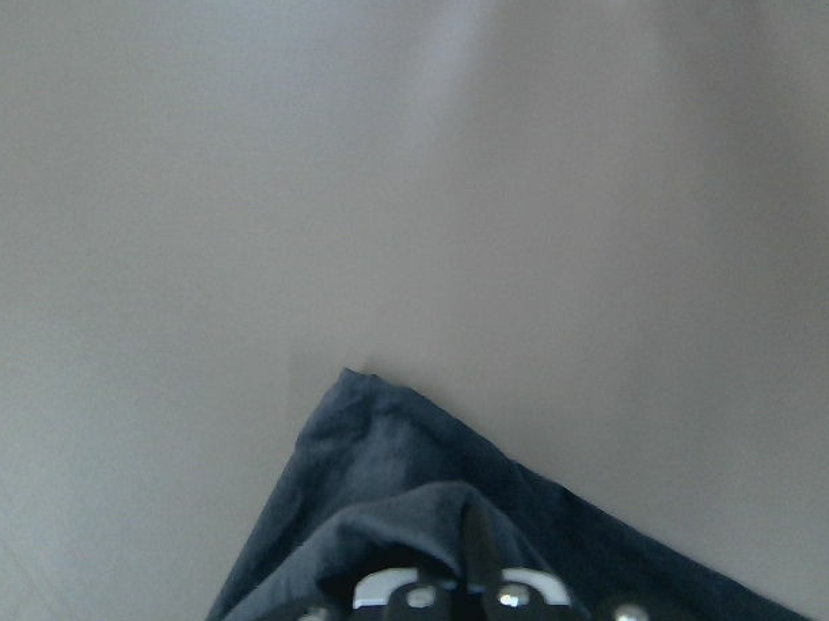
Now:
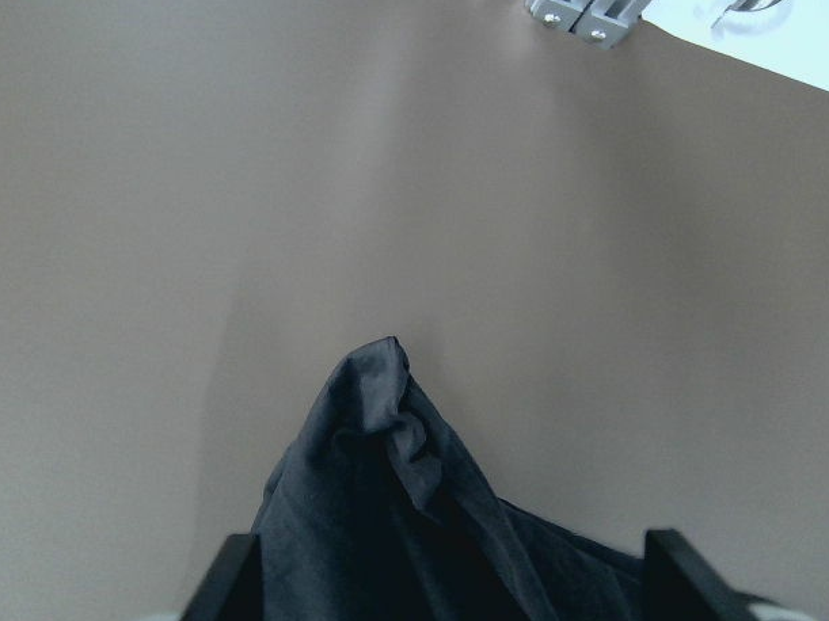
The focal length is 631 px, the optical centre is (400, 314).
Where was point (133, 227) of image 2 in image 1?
[198, 145]
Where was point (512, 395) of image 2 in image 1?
[587, 356]
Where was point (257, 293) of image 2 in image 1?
[318, 222]
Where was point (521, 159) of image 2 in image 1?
[617, 105]
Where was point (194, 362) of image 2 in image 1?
[246, 287]
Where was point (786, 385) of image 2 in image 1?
out of view
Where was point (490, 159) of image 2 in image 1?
[582, 102]
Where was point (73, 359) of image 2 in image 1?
[125, 271]
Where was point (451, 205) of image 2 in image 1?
[535, 148]
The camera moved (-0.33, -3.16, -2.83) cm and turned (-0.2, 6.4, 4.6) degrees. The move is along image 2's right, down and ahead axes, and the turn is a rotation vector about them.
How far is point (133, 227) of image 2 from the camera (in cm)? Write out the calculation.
In image 1: (198, 145)
Lens distortion: small
Corrected for the turn = (198, 145) rotated by (0.2, -6.4, -4.6) degrees = (103, 155)
Disparity in y = 155 − 227 = -72 px
Pixels from centre = 155 − 314 = -159 px
Depth = (focal length × move down − pixels from centre × move ahead) / disparity = (631 × (-3.16) − (-159) × (-2.83)) / (-72) = (-1993.96 − 449.97) / (-72) = -2443.93 / (-72) = 33.9 cm
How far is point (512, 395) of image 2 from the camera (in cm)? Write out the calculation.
In image 1: (587, 356)
Lens distortion: small
Corrected for the turn = (587, 356) rotated by (0.2, -6.4, -4.6) degrees = (515, 341)
Disparity in y = 341 − 395 = -54 px
Pixels from centre = 341 − 314 = 27 px
Depth = (focal length × move down − pixels from centre × move ahead) / disparity = (631 × (-3.16) − 27 × (-2.83)) / (-54) = (-1993.96 − (-76.41)) / (-54) = -1917.55 / (-54) = 35.5 cm
